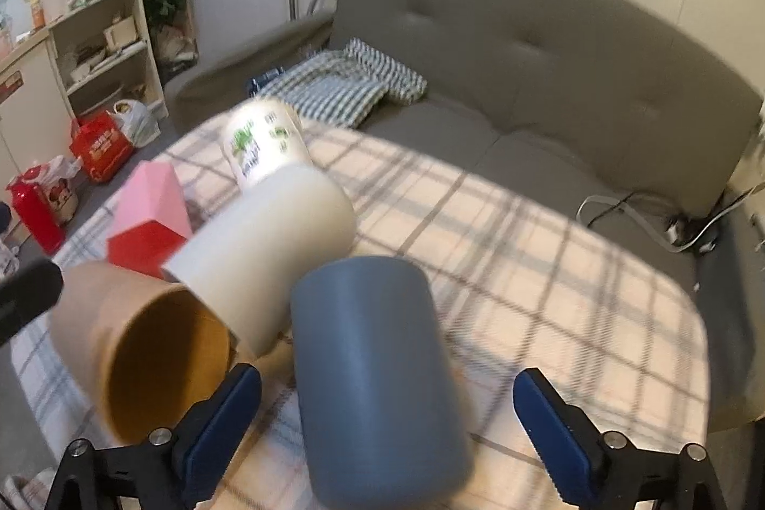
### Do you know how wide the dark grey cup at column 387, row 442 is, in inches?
about 2.4 inches

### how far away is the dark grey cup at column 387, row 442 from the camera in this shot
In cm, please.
about 10.1 centimetres

